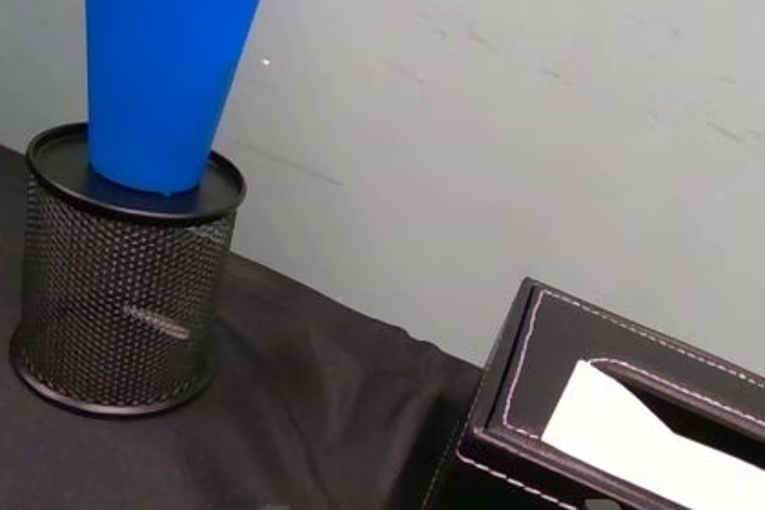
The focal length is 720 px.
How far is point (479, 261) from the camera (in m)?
0.723
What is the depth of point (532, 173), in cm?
67.1
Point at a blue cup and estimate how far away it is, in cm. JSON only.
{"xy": [170, 11], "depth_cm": 23.4}
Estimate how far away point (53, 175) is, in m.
0.258
